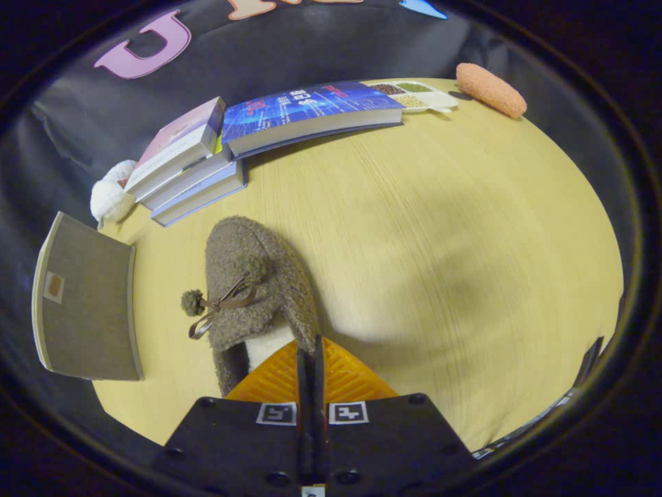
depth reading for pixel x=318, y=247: 22.7 cm
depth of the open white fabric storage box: not found
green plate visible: nope
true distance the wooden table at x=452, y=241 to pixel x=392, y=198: 8.3 cm
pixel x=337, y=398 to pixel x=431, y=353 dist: 12.5 cm
